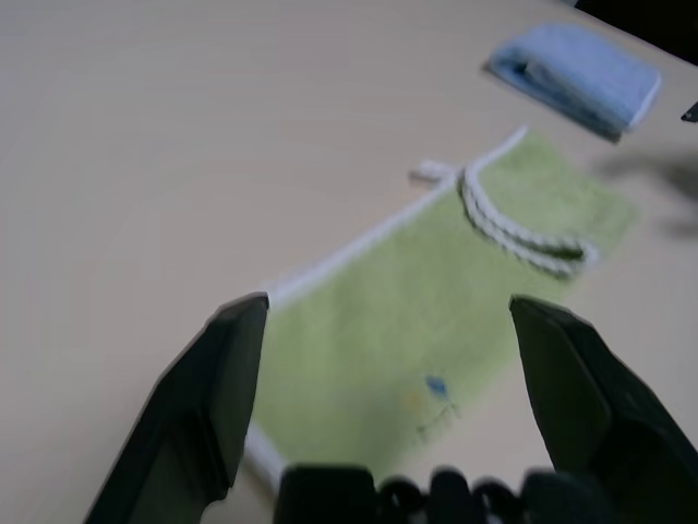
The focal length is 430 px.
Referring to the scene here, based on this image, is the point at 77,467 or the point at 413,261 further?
the point at 413,261

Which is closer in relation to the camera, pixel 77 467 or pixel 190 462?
pixel 190 462

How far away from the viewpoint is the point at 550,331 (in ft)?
0.320

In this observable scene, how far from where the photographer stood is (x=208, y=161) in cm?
31.7

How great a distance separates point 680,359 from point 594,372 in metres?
0.288

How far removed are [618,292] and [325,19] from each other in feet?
1.373

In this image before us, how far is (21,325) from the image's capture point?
0.220 metres

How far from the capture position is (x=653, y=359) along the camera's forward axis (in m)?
0.292

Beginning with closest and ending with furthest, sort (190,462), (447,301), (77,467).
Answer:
(190,462) → (77,467) → (447,301)

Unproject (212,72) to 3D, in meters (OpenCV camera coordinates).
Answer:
(-0.123, -0.175, 0.385)

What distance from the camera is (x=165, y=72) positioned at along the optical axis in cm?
37.1

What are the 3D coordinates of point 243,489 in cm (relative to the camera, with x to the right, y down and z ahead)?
(-4.8, 10.2, 19.7)

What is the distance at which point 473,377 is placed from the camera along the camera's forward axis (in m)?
0.254

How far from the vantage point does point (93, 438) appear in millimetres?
196

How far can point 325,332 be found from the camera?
249 mm

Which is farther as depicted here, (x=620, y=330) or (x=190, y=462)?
(x=620, y=330)

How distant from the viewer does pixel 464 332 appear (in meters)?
0.266

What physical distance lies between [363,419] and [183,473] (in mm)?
160

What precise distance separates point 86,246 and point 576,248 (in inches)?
13.04

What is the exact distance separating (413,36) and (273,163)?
302 mm

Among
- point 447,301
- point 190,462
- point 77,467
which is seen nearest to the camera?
point 190,462

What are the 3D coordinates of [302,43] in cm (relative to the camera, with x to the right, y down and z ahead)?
(-4.8, -23.5, 44.8)

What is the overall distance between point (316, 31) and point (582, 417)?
0.490 meters
